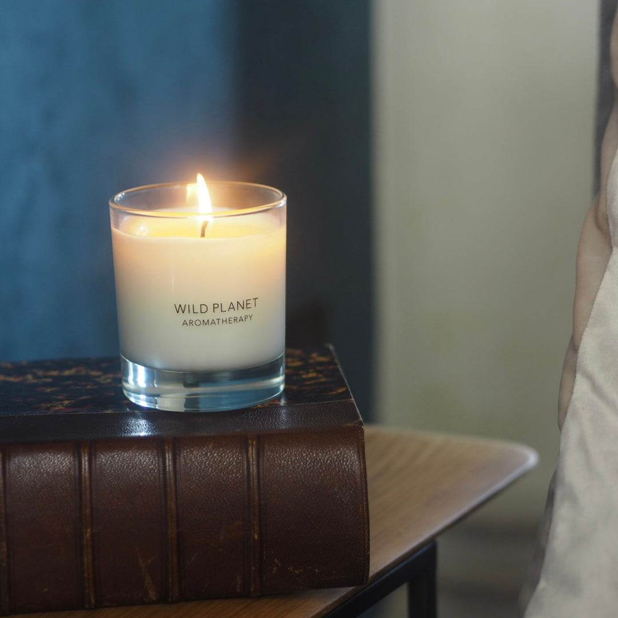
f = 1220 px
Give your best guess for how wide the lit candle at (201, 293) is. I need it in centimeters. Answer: 7.3
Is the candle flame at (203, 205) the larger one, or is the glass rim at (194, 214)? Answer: glass rim
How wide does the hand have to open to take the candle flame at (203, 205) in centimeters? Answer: 0.6
